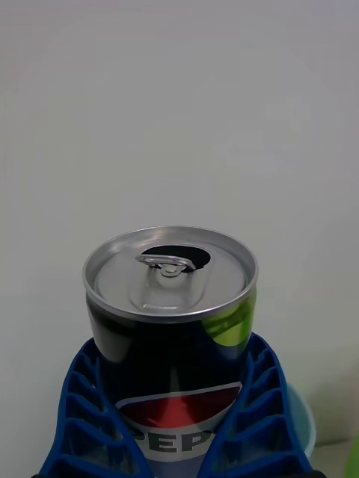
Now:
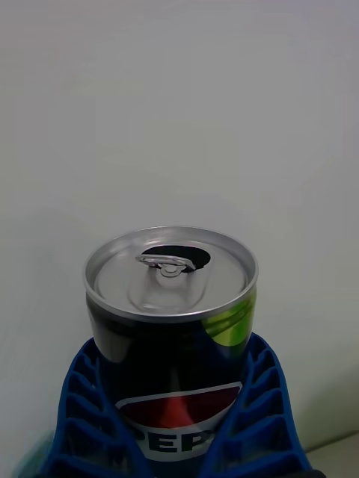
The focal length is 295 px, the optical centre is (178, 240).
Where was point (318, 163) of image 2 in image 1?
[315, 226]
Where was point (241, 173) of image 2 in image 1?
[273, 226]
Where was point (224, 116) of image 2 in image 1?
[267, 197]
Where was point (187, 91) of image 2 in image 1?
[251, 184]
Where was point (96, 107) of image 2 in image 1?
[209, 188]
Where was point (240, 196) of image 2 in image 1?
[271, 238]
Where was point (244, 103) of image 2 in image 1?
[277, 192]
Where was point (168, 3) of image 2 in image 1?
[248, 148]
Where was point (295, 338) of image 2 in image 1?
[298, 339]
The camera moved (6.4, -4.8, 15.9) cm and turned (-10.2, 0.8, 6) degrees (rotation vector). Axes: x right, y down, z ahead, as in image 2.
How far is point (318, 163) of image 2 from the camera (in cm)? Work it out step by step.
In image 1: (315, 226)
Lens distortion: small
Without the rotation = (315, 226) rotated by (10.2, -0.8, -6) degrees = (309, 158)
Shift in x = 309 - 318 = -9 px, too small to triangulate
Depth by eye ≈ 20.8 cm
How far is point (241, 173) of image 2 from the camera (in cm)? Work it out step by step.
In image 1: (273, 226)
Lens distortion: small
Without the rotation = (273, 226) rotated by (10.2, -0.8, -6) degrees = (266, 163)
Shift in x = 266 - 241 = 25 px
Pixels from centre = 266 - 178 = 88 px
Depth = (focal length × move right - pixels from centre × move ahead) / shift = (295 × 6.4 - 88 × 15.9) / 25 = (1888 - 1399.2) / 25 = 488.8 / 25 = 19.6 cm
